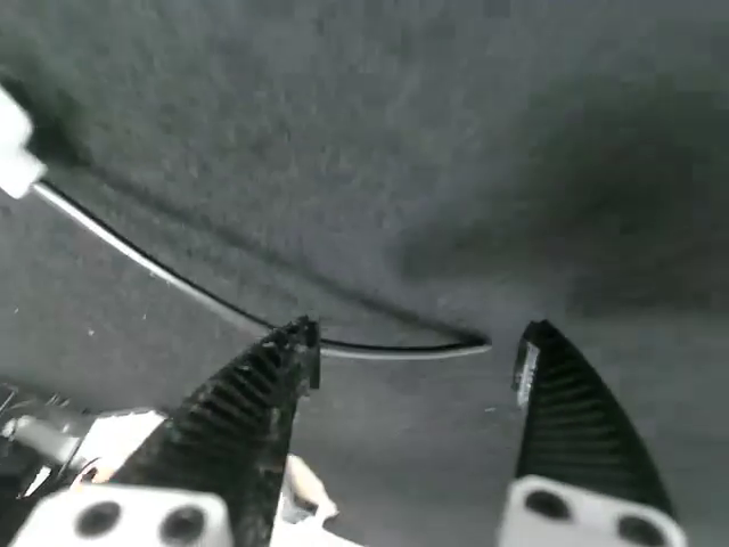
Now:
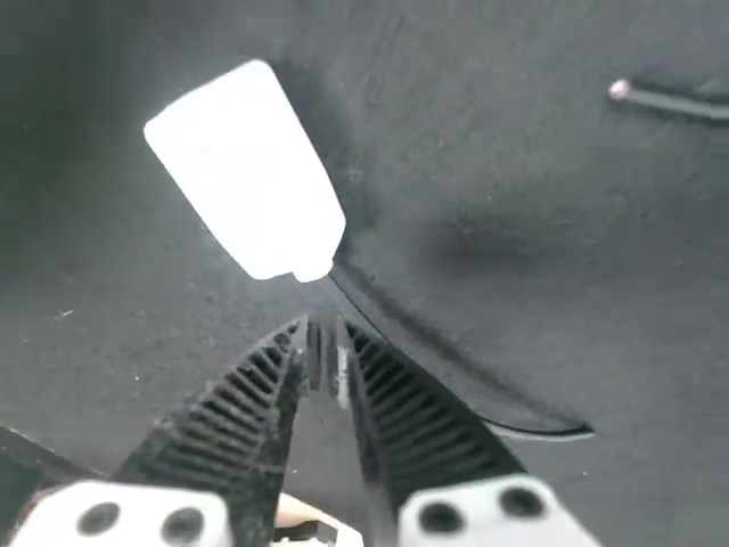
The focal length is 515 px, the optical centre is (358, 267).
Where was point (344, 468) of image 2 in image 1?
hidden
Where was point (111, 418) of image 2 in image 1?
[24, 347]
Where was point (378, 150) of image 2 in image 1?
[36, 34]
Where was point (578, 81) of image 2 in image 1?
out of view
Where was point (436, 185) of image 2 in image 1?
[116, 66]
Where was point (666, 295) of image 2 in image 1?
[455, 181]
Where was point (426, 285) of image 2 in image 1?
[183, 194]
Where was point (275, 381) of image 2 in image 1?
on the gripper
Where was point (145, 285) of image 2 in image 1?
out of view
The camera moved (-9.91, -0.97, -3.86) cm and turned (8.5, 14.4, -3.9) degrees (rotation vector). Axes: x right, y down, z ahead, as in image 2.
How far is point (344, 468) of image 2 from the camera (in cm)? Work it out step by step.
In image 1: hidden, so can't triangulate
Depth: about 22.2 cm
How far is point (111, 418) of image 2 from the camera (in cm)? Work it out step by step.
In image 1: (24, 347)
Lens distortion: small
Without the rotation = (24, 347) rotated by (-8.5, -14.4, 3.9) degrees = (-230, 423)
Shift in x = -230 - 111 = -341 px
Pixels from centre = -230 - 358 = -588 px
Depth = (focal length * move right - pixels from centre * move ahead) / shift = (515 * (-9.91) - (-588) * (-3.86)) / (-341) = (-5103.65 - 2269.68) / (-341) = -7373.33 / (-341) = 21.6 cm
